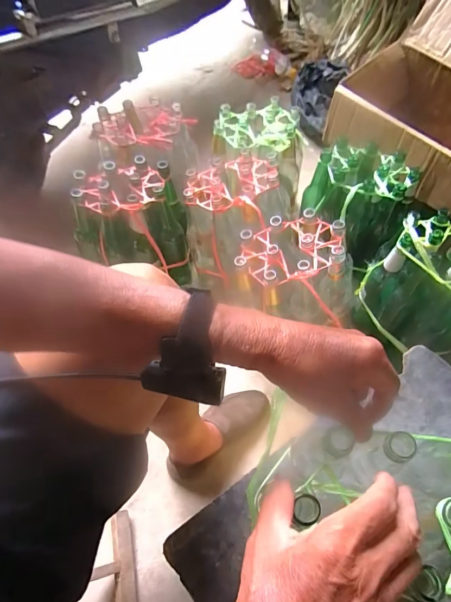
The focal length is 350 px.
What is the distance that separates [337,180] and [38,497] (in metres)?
0.82

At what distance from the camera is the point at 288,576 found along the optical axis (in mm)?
183

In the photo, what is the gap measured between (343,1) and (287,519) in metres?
1.89

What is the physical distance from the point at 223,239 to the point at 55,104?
2.083 ft

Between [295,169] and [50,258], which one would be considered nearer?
[50,258]

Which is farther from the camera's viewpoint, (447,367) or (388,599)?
(447,367)

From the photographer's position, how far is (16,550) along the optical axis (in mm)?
309

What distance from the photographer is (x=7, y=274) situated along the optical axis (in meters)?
0.24

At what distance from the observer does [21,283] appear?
238 millimetres

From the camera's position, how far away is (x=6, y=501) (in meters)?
0.31

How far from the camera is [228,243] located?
876 millimetres

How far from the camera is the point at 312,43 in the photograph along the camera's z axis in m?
1.64

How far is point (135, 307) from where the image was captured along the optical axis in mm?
251

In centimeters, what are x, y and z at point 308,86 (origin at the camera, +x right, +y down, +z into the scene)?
(30.7, -71.6, 139.3)

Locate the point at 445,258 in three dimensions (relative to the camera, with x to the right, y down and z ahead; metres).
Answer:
(0.475, -0.080, 0.739)

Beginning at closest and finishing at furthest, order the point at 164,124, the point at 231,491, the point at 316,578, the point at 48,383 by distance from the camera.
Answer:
the point at 316,578, the point at 48,383, the point at 231,491, the point at 164,124

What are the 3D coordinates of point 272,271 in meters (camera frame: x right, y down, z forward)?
(0.094, -0.043, 0.687)

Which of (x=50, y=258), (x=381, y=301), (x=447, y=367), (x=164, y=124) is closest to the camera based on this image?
(x=50, y=258)

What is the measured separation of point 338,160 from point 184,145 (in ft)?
1.37

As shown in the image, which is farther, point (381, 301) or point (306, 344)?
point (381, 301)

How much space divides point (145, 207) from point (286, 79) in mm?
1075

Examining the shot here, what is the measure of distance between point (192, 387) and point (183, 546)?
0.33 m

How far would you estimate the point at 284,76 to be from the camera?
5.220ft
